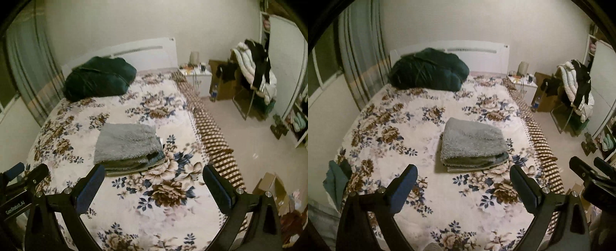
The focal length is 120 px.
(1) Camera distance of the surface at 495,40?
Solution: 127.5 centimeters, roughly.
(2) Am I right that the bed located at 388,123 is closer to the camera than the surface at 384,144, or not?
Solution: no
(3) please estimate depth for the surface at 444,87
Solution: The depth is 111.6 centimeters.
